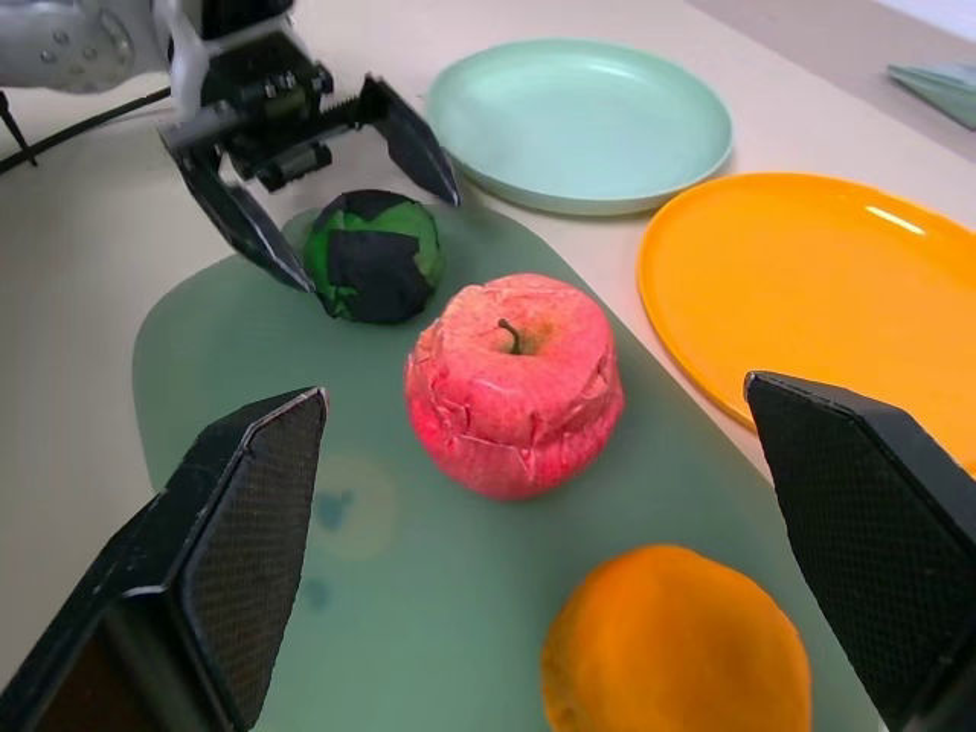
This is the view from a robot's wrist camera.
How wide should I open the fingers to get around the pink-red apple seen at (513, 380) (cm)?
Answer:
Somewhere near 7.3 centimeters.
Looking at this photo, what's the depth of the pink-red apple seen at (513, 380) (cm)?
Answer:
About 18.8 centimeters from the camera.
